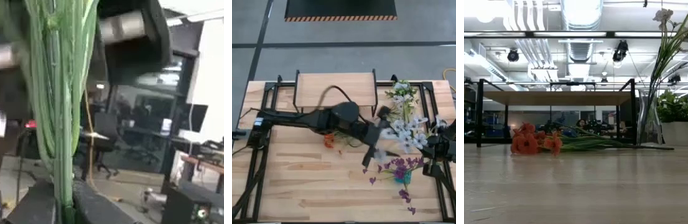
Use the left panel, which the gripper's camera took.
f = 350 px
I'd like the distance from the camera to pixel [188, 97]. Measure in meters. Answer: 5.892m
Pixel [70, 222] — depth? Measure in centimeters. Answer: 8.9cm
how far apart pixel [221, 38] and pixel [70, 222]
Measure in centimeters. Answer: 613.3cm
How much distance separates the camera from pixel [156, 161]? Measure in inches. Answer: 226.5in
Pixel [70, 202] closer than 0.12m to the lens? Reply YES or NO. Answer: YES
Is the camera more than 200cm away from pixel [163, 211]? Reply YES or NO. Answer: YES
